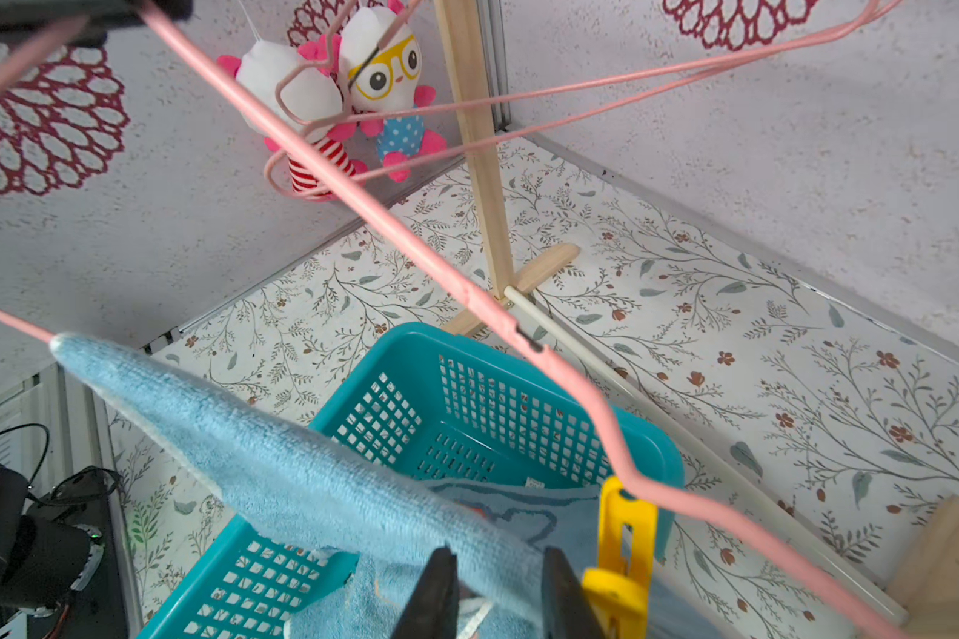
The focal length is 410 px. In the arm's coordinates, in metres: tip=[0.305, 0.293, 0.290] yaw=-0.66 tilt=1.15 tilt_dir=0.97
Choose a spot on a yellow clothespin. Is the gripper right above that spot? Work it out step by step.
Yellow clothespin: pixel (617, 610)
Spot straight below the gripper: (505, 582)
Offset right in the picture ≈ 0.026 m
Offset up in the picture ≈ -0.008 m
Picture right, in the arm's axes = (cos(yaw), sin(yaw)) = (cos(-0.66), sin(-0.66)) = (0.790, -0.613)
Picture up, in the arm's axes = (-sin(yaw), cos(yaw)) = (0.613, 0.790)
Move = offset right × picture right + offset up × picture up = 0.026 × (0.790, -0.613) + (-0.008) × (0.613, 0.790) = (0.016, -0.022) m
Goal = tip + move = (0.305, 0.293) + (0.016, -0.022) = (0.321, 0.271) m
Distance to move = √(0.016² + (-0.022)²) = 0.027 m
Lined up (within 0.02 m)? 0.027 ≥ 0.02, so no
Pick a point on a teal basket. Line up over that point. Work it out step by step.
Teal basket: pixel (443, 407)
Spot straight below the gripper: (505, 582)
Offset right in the picture ≈ -0.094 m
Offset up in the picture ≈ 0.196 m
Picture right, in the arm's axes = (cos(yaw), sin(yaw)) = (cos(-0.66), sin(-0.66)) = (0.790, -0.613)
Picture up, in the arm's axes = (-sin(yaw), cos(yaw)) = (0.613, 0.790)
Move = offset right × picture right + offset up × picture up = -0.094 × (0.790, -0.613) + 0.196 × (0.613, 0.790) = (0.046, 0.212) m
Goal = tip + move = (0.305, 0.293) + (0.046, 0.212) = (0.351, 0.505) m
Distance to move = √(0.046² + 0.212²) = 0.217 m
Lined up to begin with (within 0.02 m)? 0.217 ≥ 0.02, so no
